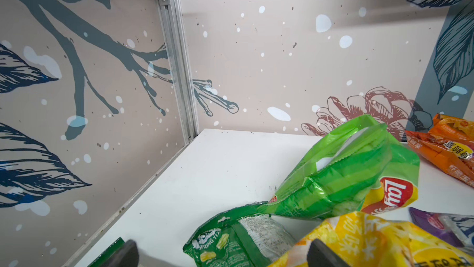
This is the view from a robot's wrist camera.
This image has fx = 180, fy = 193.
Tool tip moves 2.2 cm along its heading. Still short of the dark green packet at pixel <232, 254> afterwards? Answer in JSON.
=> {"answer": true}
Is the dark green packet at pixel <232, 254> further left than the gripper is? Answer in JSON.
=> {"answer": false}
